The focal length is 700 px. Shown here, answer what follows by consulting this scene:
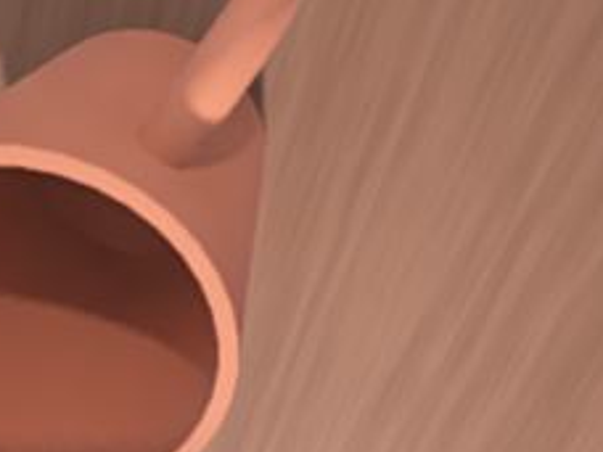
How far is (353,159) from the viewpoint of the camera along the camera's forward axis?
19.7cm

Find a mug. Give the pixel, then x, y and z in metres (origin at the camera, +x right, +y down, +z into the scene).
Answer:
[54,278], at (-0.063, 0.013, 0.179)

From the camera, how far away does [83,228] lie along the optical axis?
20.1 cm

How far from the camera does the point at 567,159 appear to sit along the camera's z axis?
7.75 inches

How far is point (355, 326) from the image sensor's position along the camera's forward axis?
0.221m

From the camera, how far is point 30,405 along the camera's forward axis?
143 mm

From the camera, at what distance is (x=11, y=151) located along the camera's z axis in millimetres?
97

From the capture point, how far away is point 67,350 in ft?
0.526
